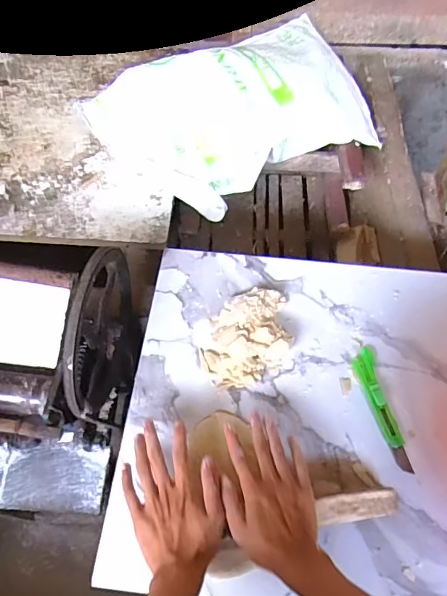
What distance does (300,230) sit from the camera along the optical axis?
1312 millimetres

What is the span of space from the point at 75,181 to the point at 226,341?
71.0 centimetres

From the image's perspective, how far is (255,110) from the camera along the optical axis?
3.488 ft

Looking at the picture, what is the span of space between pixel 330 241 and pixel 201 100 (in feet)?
1.651

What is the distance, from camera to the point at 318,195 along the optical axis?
4.447 ft

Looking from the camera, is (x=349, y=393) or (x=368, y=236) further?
(x=368, y=236)

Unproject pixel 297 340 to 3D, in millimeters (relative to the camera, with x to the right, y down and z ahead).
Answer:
(114, 65, 691)

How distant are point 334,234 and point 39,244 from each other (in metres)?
0.765

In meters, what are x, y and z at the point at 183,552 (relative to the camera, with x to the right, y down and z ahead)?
(-0.044, 0.275, 0.487)

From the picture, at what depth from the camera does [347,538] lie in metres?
0.553

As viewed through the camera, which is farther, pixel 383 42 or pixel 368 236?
pixel 383 42

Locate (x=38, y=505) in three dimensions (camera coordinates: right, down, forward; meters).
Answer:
(-0.319, 0.359, 0.778)

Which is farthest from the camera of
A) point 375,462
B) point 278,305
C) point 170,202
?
point 170,202

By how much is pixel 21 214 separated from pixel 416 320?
35.64 inches

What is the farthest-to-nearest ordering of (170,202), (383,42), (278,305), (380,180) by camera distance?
1. (383,42)
2. (380,180)
3. (170,202)
4. (278,305)

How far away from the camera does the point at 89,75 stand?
1.356m

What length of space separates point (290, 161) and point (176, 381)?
81.8cm

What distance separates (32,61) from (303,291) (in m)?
1.208

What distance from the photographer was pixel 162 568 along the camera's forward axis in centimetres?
47.3

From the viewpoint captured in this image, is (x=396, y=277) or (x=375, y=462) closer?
(x=375, y=462)

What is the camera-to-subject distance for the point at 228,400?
642 millimetres

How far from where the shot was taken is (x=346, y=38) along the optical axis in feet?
4.947

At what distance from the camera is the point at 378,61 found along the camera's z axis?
1.436 m
